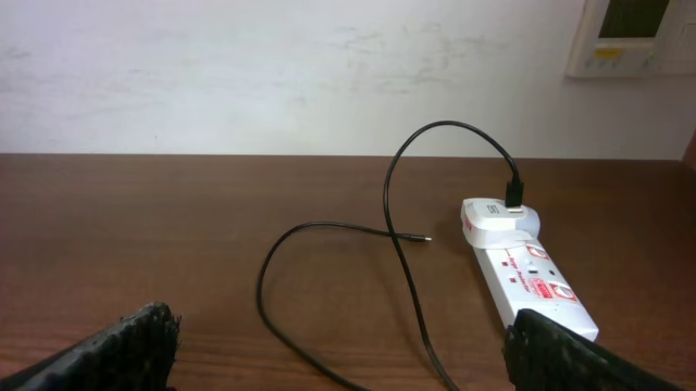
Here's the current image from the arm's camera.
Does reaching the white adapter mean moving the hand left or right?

Looks like right.

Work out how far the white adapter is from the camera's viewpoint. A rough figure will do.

It's roughly 31 cm from the lens.

